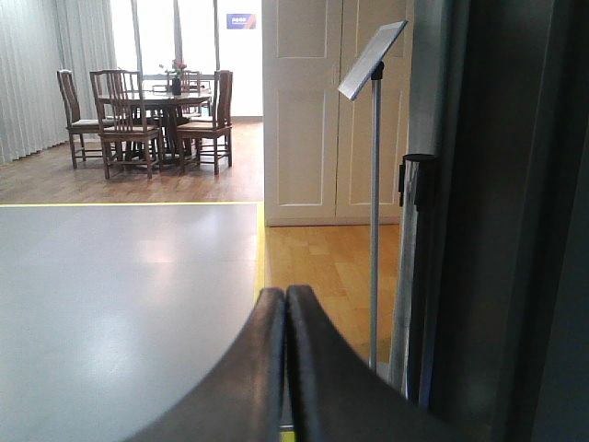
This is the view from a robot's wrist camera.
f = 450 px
Depth to the spot at (454, 294), please.
(a) 2.13 metres (b) 0.97 metres
Answer: b
What's the z-distance of the spot at (228, 261) from the camera?
(a) 0.77 metres (b) 2.36 metres (c) 0.44 metres (d) 1.34 metres
Answer: b
Estimate the camera's range to the spot at (243, 222).
(a) 1.32 metres (b) 0.28 metres (c) 2.87 metres (d) 0.61 metres
Answer: c
Depth of the spot at (296, 155) minus depth of the spot at (69, 406)?
(a) 3.39 metres (b) 2.05 metres (c) 1.24 metres
Answer: c
Report the depth value at the spot at (525, 32).
(a) 0.78 metres (b) 1.58 metres
Answer: a
